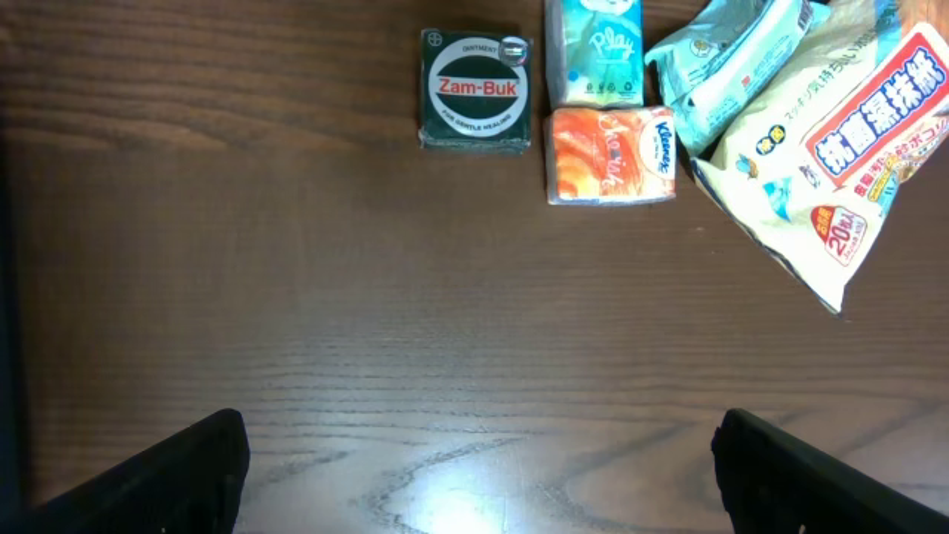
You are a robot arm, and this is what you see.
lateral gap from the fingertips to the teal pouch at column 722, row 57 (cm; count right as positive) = +13.8
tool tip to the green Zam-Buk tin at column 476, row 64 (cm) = 22.8
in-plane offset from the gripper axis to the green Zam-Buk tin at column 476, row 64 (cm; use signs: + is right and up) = [-0.1, +5.6]
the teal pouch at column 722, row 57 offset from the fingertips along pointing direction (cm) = 22.5
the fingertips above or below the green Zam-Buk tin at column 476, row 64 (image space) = below
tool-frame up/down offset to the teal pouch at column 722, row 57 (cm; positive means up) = +6.0
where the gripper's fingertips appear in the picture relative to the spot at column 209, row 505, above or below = above
